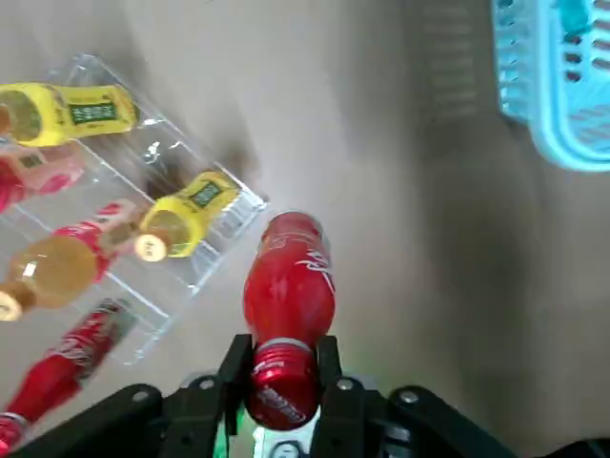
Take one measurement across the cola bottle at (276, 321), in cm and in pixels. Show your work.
True size ≈ 4.1 cm
Edge pixels: (246, 321), (331, 321)
Size in pixels = 331 - 246 = 85 px
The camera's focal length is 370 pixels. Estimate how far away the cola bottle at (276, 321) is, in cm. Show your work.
Distance from the camera = focal length × true size / size in pixels = 370 × 4.1 / 85 = 17.8 cm
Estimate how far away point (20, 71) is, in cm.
51.3
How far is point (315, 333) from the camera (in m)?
0.168
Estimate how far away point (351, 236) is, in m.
0.567
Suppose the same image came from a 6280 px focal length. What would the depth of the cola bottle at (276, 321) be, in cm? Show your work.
Distance from the camera = focal length × true size / size in pixels = 6280 × 4.1 / 85 = 302.9 cm
